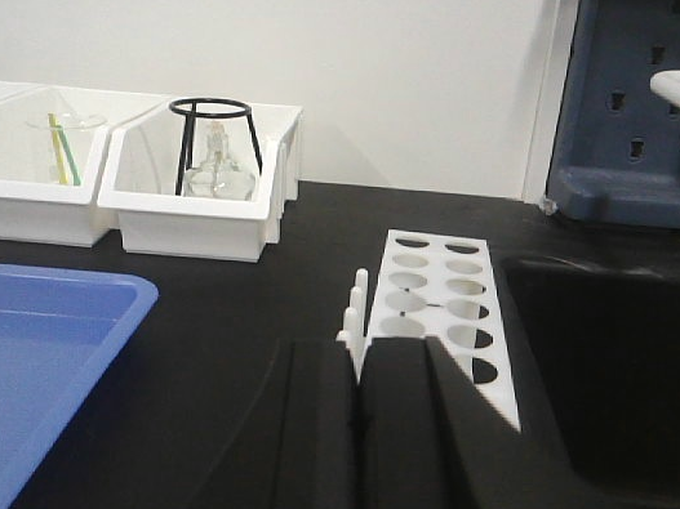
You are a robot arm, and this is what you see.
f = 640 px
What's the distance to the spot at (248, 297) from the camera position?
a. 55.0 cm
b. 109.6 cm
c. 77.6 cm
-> a
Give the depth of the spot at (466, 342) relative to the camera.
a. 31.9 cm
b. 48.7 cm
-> a
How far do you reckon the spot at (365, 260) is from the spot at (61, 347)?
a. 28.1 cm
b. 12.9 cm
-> a
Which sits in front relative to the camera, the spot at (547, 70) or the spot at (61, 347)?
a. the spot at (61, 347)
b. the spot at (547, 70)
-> a
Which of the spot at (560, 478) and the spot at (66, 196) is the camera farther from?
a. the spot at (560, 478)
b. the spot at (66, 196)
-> b
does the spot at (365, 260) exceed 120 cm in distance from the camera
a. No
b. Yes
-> a
